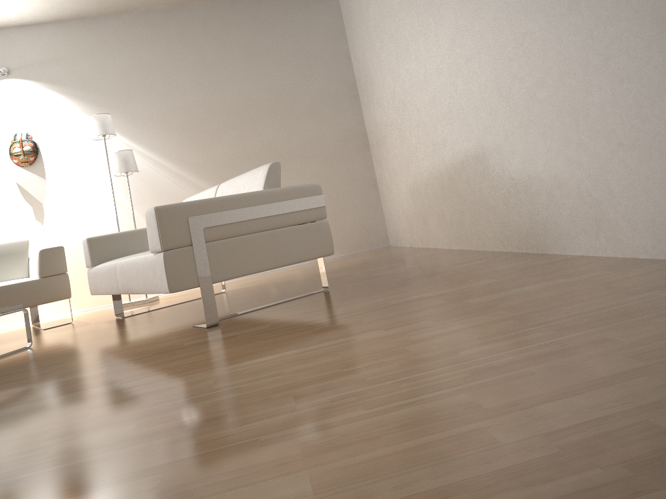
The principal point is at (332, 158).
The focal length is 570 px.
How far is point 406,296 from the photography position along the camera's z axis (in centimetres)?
230

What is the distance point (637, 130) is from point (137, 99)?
469 cm

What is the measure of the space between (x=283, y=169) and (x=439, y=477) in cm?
500

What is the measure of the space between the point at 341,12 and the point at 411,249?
2703mm

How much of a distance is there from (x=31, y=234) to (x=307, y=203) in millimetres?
3560

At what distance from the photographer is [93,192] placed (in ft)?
17.7

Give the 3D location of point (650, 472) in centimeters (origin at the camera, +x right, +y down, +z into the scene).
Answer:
(37, 36, 66)

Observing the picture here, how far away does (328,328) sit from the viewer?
1.95m

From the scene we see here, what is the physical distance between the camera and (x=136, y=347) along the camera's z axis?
2405 mm

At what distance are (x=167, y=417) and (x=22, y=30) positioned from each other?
5312mm

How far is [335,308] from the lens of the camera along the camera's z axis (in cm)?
237

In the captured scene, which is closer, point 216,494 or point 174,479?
point 216,494

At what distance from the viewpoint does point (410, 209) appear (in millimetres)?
4862

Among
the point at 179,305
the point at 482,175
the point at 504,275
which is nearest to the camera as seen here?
the point at 504,275

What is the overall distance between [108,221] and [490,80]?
3.93m

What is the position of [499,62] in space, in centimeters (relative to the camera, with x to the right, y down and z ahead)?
(84, -49, 287)

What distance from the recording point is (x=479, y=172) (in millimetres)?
3339

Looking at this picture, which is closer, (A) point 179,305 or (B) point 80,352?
(B) point 80,352

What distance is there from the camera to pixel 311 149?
5.77m

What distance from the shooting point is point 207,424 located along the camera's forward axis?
116 centimetres

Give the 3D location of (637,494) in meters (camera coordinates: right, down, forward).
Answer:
(0.33, 0.36, 0.62)

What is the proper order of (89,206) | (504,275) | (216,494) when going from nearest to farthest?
(216,494) < (504,275) < (89,206)

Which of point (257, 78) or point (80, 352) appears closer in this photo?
point (80, 352)
